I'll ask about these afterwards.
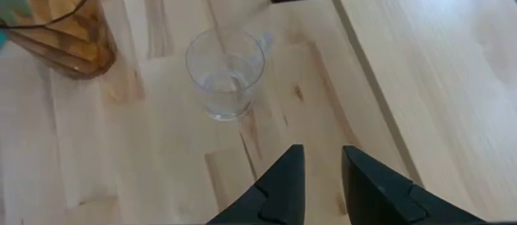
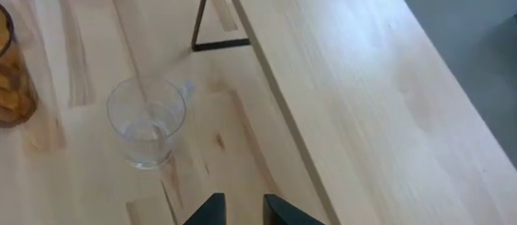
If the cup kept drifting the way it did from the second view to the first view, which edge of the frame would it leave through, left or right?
right
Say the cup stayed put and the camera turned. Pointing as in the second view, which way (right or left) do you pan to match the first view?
left
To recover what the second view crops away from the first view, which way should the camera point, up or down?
down
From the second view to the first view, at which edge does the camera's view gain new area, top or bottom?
bottom
